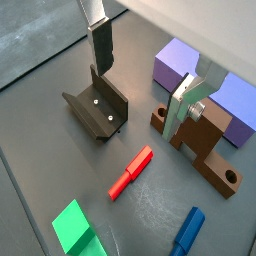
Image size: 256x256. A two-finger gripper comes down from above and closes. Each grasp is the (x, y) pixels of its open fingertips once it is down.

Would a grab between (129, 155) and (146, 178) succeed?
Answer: Yes

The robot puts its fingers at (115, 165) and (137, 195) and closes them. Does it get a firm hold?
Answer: Yes

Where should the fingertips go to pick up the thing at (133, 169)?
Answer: [[123, 164], [139, 185]]

